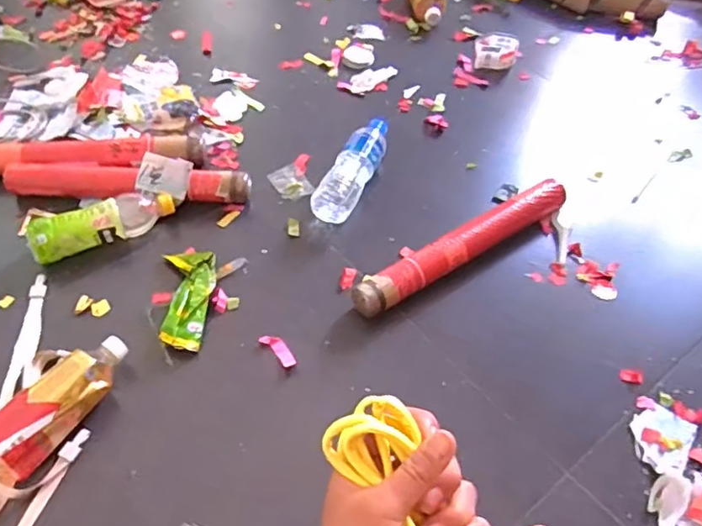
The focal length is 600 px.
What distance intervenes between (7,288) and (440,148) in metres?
0.697

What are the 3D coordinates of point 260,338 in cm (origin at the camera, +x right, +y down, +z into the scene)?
(-11.8, 9.7, 76.6)

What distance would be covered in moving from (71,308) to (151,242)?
0.148 meters

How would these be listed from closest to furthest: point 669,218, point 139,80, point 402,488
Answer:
1. point 402,488
2. point 669,218
3. point 139,80

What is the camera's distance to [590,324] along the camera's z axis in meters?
0.815

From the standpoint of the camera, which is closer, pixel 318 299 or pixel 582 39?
pixel 318 299

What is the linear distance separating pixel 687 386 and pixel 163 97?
884mm

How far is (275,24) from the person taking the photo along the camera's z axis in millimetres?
1204

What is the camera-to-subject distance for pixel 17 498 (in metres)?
0.625

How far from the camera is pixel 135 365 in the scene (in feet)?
2.413

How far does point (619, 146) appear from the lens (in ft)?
3.299

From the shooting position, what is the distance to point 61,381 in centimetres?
64.9

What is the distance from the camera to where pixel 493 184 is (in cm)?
96.8

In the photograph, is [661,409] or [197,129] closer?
[661,409]

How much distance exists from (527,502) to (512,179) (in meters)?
0.503

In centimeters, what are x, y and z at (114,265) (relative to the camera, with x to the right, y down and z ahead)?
(-33.8, 0.4, 83.8)

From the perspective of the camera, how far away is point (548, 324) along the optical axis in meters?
0.809

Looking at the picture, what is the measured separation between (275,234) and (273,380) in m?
0.235

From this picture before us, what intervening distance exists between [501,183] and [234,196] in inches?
16.52

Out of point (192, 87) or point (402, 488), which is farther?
point (192, 87)

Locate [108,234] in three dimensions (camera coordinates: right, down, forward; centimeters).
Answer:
(-34.1, -3.9, 82.2)

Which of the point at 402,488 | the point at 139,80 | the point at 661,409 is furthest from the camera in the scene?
the point at 139,80

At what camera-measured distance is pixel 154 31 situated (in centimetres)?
118.9
